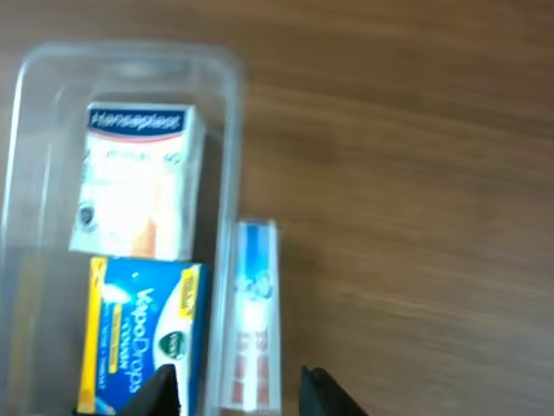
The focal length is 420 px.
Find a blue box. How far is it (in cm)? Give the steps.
Pixel: (146, 295)
Edges: (86, 334), (202, 345)
Span in pixels = sqrt((202 - 86)^2 + (345 - 334)^2) = 117 px
Physical span ≈ 8.1 cm
Distance from the camera = focal length * physical span / span in pixels = 420 * 8.1 / 117 = 29.1 cm
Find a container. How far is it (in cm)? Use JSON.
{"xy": [75, 75], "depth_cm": 28.0}
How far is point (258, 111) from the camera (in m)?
0.328
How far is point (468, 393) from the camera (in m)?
0.303
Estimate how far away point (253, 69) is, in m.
0.330
